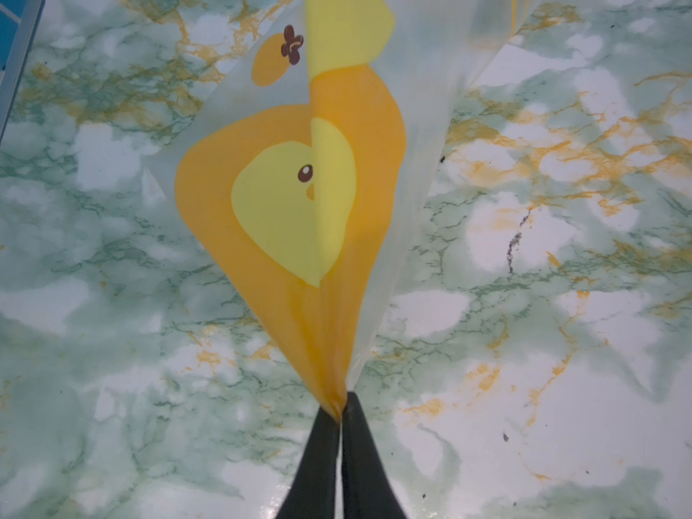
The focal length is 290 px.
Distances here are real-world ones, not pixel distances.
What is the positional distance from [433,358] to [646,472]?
0.375ft

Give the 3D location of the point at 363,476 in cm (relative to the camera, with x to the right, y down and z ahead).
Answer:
(0.4, 4.4, 6.5)

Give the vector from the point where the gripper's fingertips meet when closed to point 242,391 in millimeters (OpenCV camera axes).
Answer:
(-54, 23, 66)

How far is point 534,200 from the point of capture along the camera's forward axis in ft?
0.568

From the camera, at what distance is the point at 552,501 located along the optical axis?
6.18 inches

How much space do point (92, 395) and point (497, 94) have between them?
0.293 meters

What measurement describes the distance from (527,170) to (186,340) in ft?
0.725

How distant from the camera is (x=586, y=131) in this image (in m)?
0.177

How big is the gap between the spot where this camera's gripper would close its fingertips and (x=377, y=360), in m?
0.071

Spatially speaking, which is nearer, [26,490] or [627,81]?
[26,490]

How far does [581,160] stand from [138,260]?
10.68 inches

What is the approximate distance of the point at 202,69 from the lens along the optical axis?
18.4 centimetres

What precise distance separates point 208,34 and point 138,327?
0.605 feet

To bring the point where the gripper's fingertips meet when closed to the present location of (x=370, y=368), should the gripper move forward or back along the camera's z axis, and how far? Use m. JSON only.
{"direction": "forward", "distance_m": 0.066}

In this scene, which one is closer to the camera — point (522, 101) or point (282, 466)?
point (282, 466)

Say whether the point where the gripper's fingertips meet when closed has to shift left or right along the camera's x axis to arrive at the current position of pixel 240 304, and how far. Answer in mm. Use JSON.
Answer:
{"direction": "left", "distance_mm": 58}

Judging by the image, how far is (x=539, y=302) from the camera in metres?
0.167

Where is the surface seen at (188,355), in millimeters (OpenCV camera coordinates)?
(-91, 51, 166)

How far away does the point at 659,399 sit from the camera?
162mm

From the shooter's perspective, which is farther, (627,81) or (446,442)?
(627,81)

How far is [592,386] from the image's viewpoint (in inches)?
6.41

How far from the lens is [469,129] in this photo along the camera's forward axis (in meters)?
0.178

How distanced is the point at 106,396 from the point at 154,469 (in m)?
0.047

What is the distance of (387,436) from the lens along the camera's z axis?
0.524 ft

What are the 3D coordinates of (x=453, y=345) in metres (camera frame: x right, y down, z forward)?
(0.059, 0.044, 0.165)
